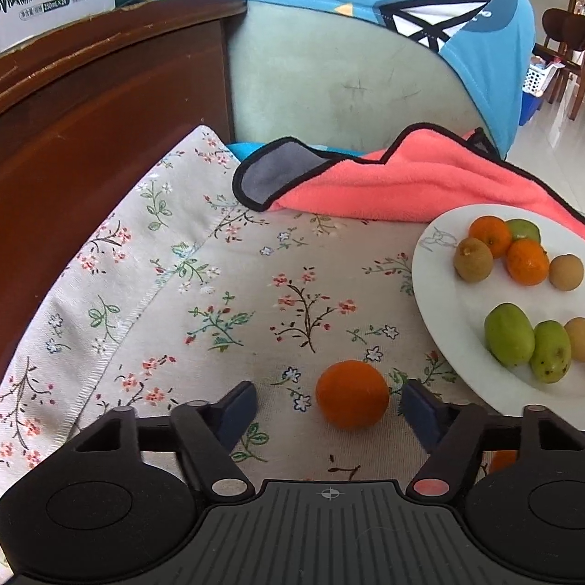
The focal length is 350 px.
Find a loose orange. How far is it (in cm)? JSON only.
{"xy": [352, 394], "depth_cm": 14.5}
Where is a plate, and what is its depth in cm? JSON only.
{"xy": [442, 299], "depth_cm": 20.0}
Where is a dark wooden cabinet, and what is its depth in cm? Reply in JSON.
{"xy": [77, 138], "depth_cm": 15.6}
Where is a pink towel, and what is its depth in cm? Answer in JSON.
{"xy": [414, 184], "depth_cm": 25.7}
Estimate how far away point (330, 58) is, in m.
0.283
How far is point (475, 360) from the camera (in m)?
0.173
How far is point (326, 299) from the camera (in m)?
0.209
